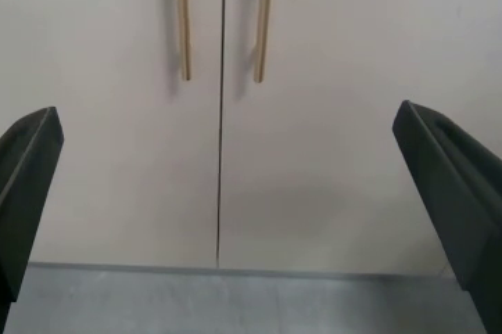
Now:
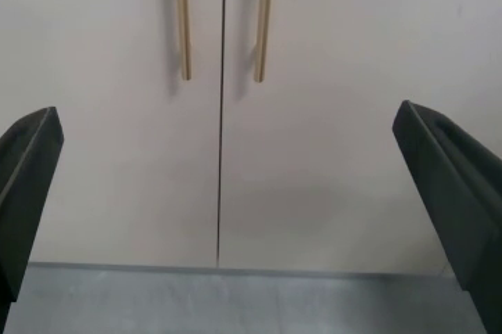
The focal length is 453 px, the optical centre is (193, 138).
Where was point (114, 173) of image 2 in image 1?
[114, 174]
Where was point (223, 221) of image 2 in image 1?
[223, 221]
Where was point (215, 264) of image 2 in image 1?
[215, 264]
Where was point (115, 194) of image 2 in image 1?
[115, 195]
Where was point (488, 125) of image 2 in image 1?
[487, 126]
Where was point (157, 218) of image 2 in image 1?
[157, 218]
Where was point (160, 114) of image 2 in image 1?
[160, 114]
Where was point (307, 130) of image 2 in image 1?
[306, 131]
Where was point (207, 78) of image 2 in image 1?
[207, 78]
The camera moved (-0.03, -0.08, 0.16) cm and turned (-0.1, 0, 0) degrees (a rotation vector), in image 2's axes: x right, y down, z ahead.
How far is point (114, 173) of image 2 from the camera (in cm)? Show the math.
In image 1: (114, 174)
Lens distortion: small
With the camera's turn undone = (114, 174) rotated by (0.1, 0, 0) degrees = (114, 173)
Disparity in x = 114 - 114 = 0 px, too small to triangulate
Depth by eye ≈ 63.2 cm
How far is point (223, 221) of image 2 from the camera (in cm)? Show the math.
In image 1: (223, 221)
Lens distortion: small
With the camera's turn undone = (223, 221) rotated by (0.1, 0, 0) degrees = (223, 220)
Disparity in y = 220 - 221 = -1 px, too small to triangulate
Depth by eye ≈ 69.9 cm
